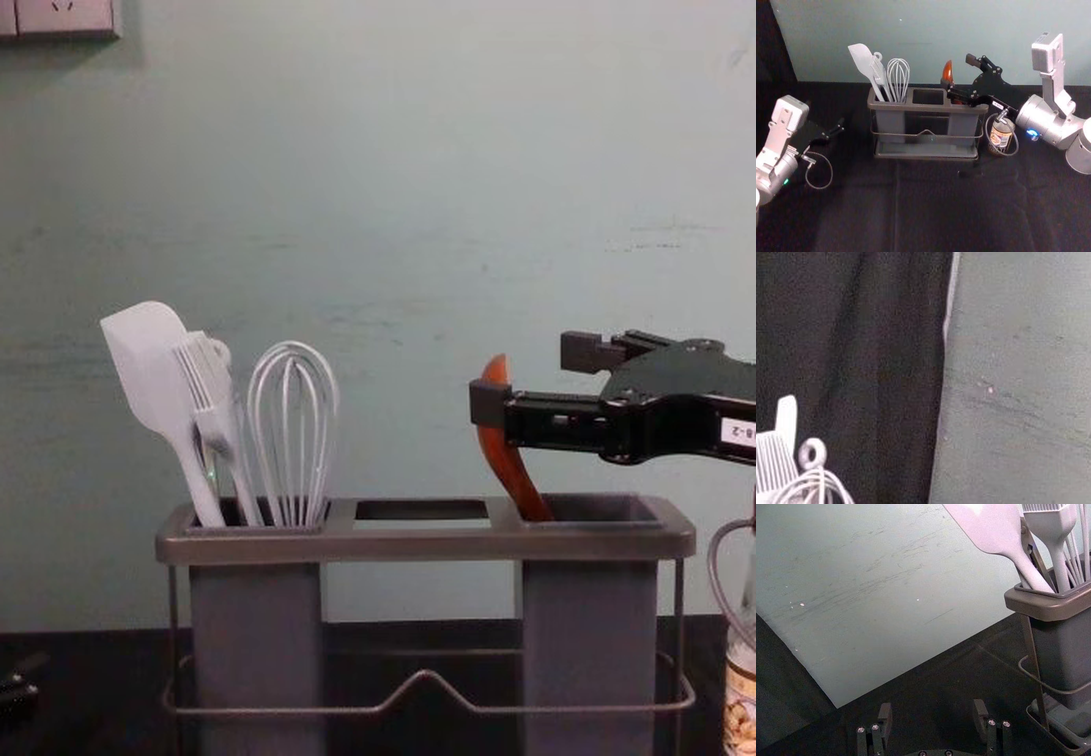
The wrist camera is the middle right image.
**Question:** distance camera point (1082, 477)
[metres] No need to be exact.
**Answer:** around 0.76 metres

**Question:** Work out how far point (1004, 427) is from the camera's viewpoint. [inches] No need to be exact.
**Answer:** around 34 inches

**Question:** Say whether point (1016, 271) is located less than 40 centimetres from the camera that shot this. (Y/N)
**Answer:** N

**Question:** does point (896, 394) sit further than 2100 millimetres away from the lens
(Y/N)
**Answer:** N

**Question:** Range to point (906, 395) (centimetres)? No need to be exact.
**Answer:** around 95 centimetres

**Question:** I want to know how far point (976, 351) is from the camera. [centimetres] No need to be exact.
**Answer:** around 91 centimetres

